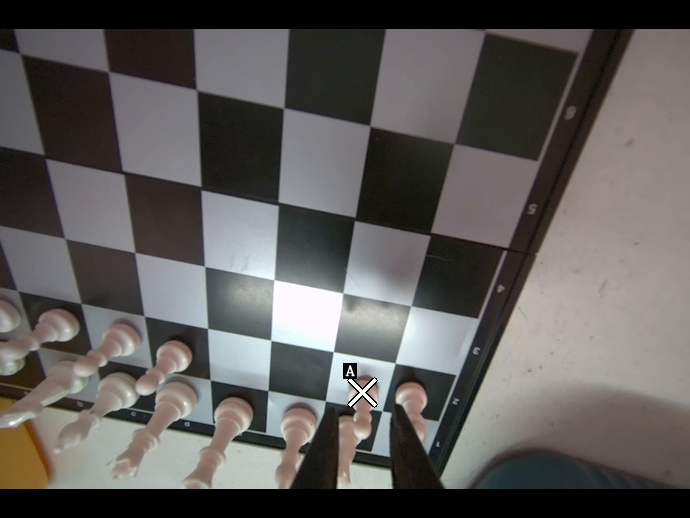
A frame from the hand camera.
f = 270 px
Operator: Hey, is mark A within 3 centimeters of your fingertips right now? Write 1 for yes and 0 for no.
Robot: 0
